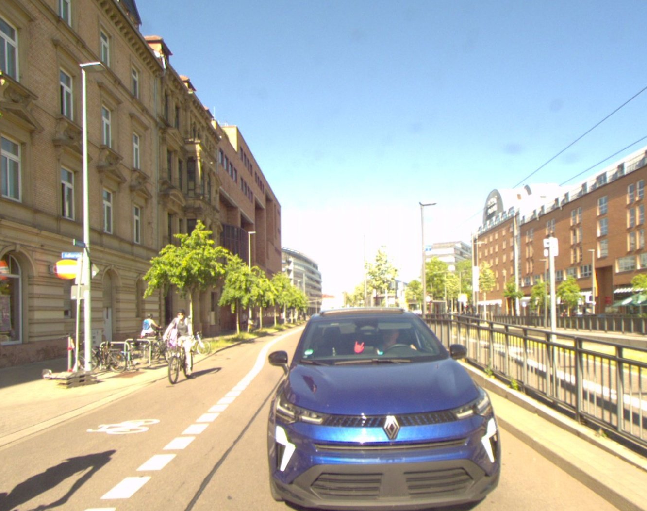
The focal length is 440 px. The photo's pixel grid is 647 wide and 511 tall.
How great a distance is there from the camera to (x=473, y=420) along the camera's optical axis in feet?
9.63

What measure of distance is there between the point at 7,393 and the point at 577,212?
2740 inches

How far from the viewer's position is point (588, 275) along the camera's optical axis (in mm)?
59884

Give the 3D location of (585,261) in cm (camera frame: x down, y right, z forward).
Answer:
(112, 3635, 6092)

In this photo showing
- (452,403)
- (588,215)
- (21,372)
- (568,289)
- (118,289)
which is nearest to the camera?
(452,403)

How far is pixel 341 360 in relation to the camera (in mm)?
5682

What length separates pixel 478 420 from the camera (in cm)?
300

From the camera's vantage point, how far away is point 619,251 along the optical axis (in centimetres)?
5344

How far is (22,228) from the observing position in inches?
581

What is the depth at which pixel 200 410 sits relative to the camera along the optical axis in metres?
7.78

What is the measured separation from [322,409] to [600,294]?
6603cm

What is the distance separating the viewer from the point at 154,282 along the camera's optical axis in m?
20.8

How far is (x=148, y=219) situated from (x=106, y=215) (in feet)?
12.9

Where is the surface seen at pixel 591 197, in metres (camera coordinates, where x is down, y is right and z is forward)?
(-7.44, 36.14, 60.34)

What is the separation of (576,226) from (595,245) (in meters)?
5.85

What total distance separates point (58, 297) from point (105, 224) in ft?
16.6

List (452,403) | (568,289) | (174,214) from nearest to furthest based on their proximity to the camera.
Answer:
(452,403) → (174,214) → (568,289)

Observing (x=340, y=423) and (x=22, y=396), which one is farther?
(x=22, y=396)

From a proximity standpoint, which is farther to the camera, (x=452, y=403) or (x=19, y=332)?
(x=19, y=332)

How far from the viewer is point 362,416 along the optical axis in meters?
2.92

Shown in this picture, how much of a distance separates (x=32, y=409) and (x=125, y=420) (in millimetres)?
2524

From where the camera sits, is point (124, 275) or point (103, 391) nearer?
point (103, 391)

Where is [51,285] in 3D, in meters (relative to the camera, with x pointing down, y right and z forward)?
(1.15, -9.80, 16.15)
